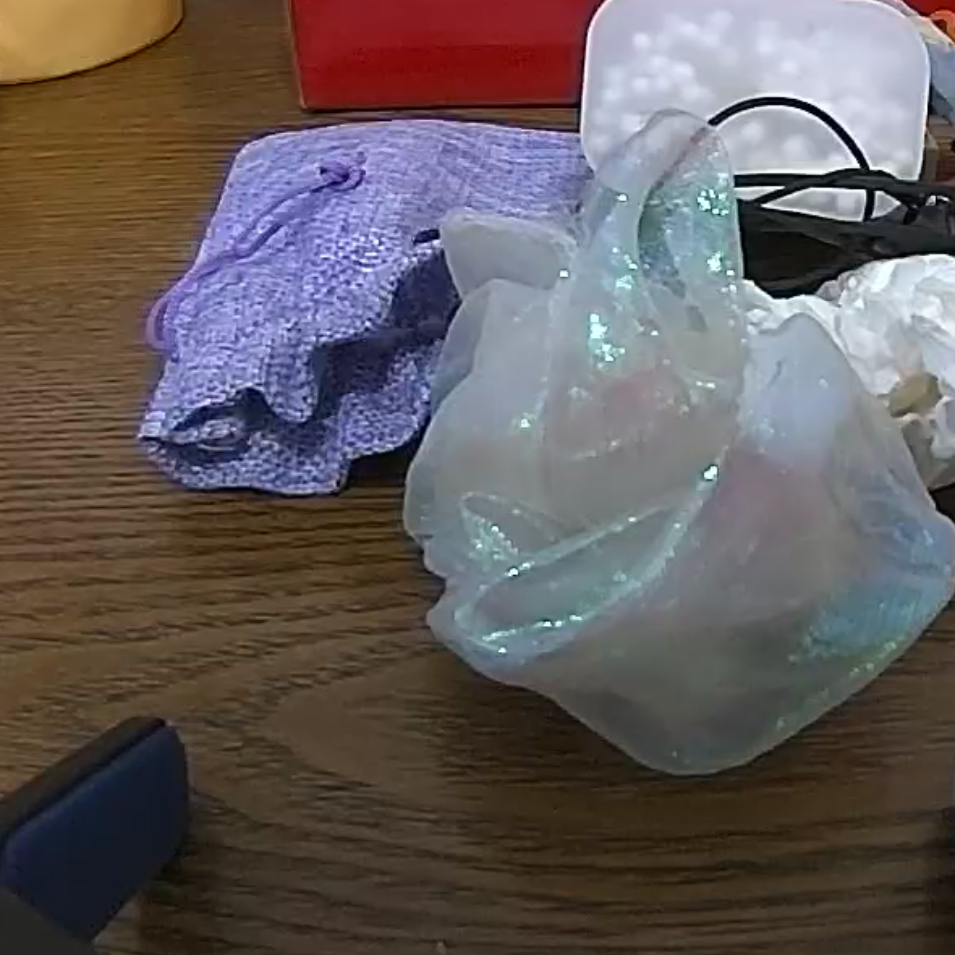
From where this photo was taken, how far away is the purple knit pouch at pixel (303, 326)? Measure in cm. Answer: 20.6 centimeters
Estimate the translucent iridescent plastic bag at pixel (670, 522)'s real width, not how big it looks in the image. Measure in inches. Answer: 2.3 inches
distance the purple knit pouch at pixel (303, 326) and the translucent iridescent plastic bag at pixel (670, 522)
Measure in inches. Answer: 3.6 inches
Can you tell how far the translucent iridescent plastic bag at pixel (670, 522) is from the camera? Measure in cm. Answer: 14.3 centimeters
